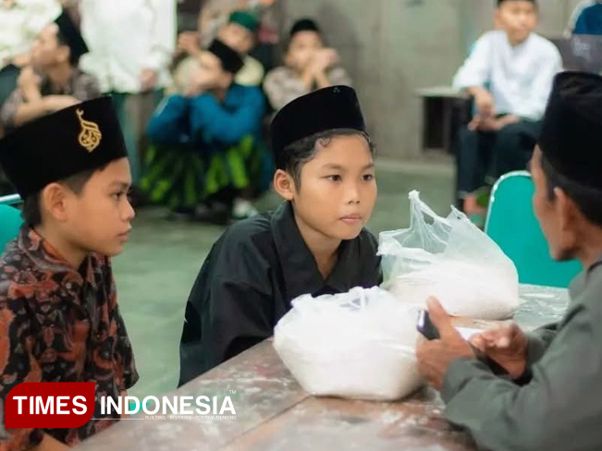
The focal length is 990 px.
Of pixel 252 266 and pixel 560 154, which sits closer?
pixel 560 154

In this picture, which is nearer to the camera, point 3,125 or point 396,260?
point 396,260

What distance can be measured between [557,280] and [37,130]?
5.55 feet

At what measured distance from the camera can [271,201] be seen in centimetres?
711

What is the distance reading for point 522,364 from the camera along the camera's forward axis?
62.4 inches

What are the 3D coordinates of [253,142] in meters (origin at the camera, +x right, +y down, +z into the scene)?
(-0.31, -0.54, 6.45)

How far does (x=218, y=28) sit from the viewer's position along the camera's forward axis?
705cm

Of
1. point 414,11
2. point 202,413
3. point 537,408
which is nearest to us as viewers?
point 537,408

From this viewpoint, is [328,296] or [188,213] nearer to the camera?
[328,296]

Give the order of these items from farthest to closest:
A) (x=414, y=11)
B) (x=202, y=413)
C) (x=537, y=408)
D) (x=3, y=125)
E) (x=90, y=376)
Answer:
(x=414, y=11), (x=3, y=125), (x=90, y=376), (x=202, y=413), (x=537, y=408)

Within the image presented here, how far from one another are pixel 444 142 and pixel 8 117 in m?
3.75

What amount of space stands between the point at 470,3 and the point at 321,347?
6.83 metres

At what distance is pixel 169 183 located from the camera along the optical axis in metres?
6.51

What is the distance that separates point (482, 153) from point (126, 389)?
3.89 meters

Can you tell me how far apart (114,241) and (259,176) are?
4777mm

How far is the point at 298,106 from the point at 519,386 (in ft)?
3.10

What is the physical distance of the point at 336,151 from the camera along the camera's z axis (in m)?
2.14

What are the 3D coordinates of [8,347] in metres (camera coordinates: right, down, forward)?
(-0.50, 0.21, 1.70)

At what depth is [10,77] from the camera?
6.27 meters

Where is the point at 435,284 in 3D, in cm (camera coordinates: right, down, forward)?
(27, 12, 198)

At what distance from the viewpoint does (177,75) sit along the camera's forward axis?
270 inches

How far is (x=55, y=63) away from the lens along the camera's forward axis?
6.10m

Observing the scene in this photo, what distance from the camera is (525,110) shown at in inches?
226
